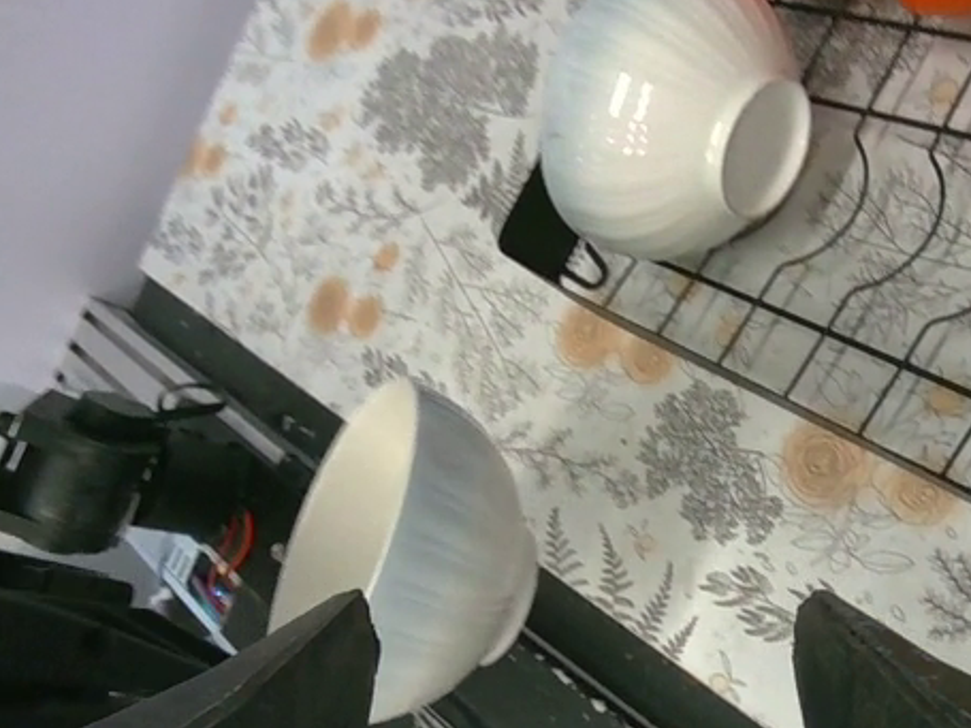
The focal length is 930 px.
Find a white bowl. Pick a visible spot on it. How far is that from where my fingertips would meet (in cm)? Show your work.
Where the fingertips would meet: pixel (582, 600), depth ≈ 14.9 cm
White bowl: pixel (675, 118), depth ≈ 33.0 cm
Ahead = object depth − fingertip depth = 33.0 − 14.9 = 18.1 cm
Right of the fingertips ≈ 3.2 cm
Down from the fingertips ≈ -15.0 cm
Distance = √(ahead² + right² + down²) = √(18.1² + 3.2² + (-15.0)²) = 23.7 cm
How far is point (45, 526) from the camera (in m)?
0.48
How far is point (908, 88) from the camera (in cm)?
39.5
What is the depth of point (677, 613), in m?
0.41
